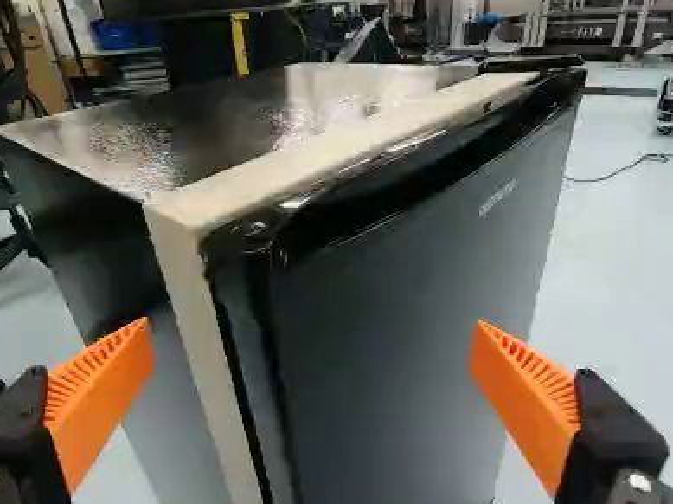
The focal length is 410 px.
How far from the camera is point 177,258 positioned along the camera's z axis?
0.19 metres

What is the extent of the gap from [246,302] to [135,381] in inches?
2.19

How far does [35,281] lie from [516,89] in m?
1.79

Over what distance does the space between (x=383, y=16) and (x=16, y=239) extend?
5.03 m

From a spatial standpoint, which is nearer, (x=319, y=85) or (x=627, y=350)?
(x=319, y=85)

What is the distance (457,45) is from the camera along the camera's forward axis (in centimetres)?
711.6

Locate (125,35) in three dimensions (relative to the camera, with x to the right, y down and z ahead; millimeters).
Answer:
(-2158, -2212, 4020)

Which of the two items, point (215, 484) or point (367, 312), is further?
point (215, 484)

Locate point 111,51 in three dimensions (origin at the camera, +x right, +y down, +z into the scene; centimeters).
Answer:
(-232.1, -207.1, 405.5)

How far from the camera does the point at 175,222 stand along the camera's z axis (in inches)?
7.01

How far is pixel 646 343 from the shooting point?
47.71 inches

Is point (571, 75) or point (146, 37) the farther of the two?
point (146, 37)

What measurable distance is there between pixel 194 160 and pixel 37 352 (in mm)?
1321

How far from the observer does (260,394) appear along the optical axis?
201 millimetres

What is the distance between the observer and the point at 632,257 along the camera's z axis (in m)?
1.60

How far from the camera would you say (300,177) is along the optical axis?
0.675ft

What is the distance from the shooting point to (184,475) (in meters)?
0.40

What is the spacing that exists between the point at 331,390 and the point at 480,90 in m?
0.29

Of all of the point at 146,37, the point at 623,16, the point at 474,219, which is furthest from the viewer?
the point at 623,16

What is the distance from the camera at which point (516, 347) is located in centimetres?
16.3

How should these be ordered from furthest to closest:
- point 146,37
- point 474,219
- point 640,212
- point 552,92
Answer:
point 146,37 > point 640,212 > point 552,92 > point 474,219

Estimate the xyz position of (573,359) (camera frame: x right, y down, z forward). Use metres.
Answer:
(0.640, 0.290, 1.162)

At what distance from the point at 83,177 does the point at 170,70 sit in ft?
13.49
